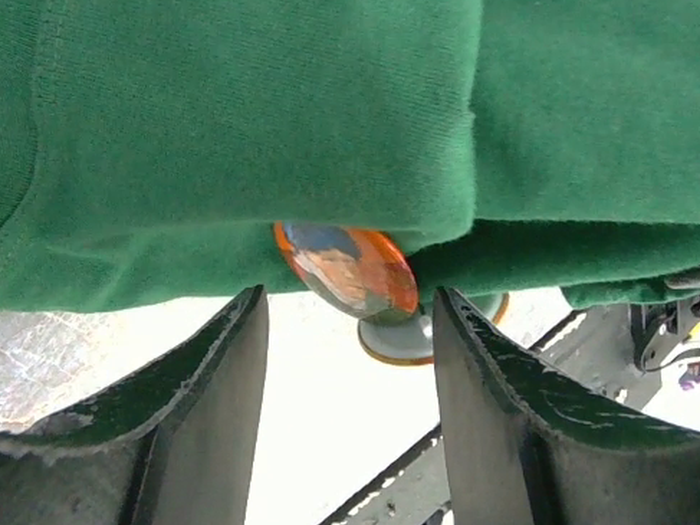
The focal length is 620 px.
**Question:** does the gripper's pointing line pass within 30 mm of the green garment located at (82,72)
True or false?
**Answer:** False

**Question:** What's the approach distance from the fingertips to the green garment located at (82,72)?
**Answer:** Approximately 1.6 cm

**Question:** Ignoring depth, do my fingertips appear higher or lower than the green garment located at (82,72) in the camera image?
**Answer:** Lower

